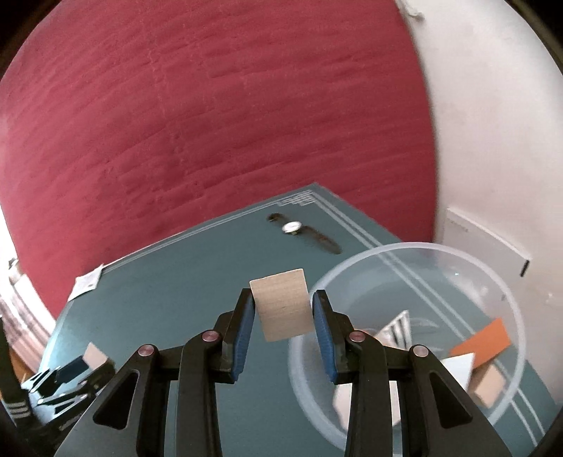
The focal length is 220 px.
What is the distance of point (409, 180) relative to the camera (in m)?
0.602

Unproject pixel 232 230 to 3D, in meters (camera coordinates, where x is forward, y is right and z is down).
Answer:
(0.437, -0.104, -0.019)

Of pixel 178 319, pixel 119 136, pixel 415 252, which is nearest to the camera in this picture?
pixel 415 252

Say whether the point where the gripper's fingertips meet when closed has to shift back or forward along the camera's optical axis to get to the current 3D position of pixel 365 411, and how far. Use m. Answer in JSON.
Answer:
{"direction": "back", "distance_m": 0.088}

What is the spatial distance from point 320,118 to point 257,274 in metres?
0.403

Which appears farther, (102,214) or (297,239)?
(102,214)

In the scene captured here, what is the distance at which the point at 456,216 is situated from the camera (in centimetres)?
61.5

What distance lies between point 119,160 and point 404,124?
79.2 centimetres

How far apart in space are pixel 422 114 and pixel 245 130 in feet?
1.839

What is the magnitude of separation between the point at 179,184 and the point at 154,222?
121 mm

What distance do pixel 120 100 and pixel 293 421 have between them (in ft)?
2.143

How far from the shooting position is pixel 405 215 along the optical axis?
65.6 cm

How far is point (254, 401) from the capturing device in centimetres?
15.3

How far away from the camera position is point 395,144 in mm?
538

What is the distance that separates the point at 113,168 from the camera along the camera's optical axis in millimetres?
398

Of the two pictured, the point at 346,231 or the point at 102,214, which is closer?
the point at 346,231

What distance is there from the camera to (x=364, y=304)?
0.698 ft

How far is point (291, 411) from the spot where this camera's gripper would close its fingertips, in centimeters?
10.6

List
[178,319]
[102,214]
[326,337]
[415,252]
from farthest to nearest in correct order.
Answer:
1. [102,214]
2. [178,319]
3. [415,252]
4. [326,337]

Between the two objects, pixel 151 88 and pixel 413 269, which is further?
pixel 151 88

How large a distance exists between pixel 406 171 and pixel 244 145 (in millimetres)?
495

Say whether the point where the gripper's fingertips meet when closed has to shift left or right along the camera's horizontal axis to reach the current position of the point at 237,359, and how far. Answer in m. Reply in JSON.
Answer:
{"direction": "left", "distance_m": 0.018}

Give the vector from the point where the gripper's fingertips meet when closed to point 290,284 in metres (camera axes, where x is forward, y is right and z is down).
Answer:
(-0.014, 0.002, -0.013)

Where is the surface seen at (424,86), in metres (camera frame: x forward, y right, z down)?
(0.470, 0.468, -0.506)

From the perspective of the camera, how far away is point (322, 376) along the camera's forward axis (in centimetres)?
15.0

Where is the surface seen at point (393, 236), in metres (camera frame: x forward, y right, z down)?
(0.292, 0.162, -0.004)

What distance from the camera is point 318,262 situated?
0.954 ft
